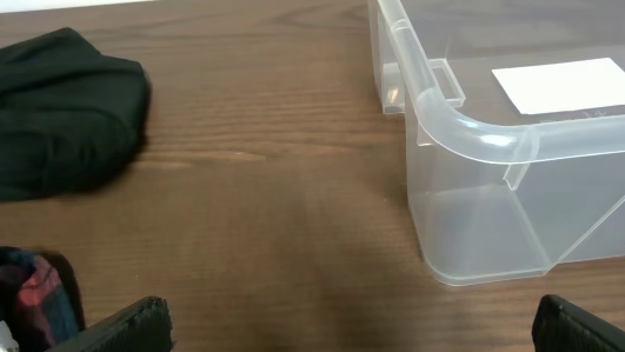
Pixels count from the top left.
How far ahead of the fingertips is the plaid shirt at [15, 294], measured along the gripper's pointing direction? 10.2 cm
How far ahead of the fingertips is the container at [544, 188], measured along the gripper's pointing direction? 7.8 cm
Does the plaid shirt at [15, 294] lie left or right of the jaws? Left
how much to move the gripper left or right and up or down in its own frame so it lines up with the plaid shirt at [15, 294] Left by 19.5 cm and down by 8.8 cm
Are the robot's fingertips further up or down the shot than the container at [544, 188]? Down
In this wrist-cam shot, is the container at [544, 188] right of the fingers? Yep
